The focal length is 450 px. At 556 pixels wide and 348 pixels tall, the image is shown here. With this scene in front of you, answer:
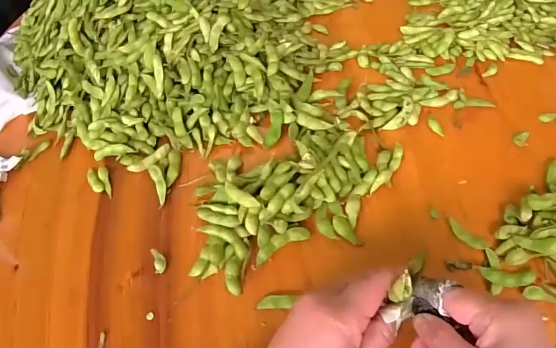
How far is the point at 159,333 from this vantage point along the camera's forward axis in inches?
14.59

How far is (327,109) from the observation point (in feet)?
1.617

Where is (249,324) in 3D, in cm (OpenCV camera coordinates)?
(-2.9, 12.5, 36.5)

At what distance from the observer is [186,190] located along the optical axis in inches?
18.26

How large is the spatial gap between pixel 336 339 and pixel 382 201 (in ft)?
0.609

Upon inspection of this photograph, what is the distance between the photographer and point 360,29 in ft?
1.971

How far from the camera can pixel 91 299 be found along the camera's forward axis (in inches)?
15.86

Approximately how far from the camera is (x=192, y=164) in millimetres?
484

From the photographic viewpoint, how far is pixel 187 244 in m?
0.420

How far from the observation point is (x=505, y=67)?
49.6 cm

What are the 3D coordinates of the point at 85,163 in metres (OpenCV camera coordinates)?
(-0.242, -0.014, 0.515)

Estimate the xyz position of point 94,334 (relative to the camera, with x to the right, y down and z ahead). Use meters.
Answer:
(-0.182, 0.142, 0.376)

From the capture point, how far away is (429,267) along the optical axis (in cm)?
36.6
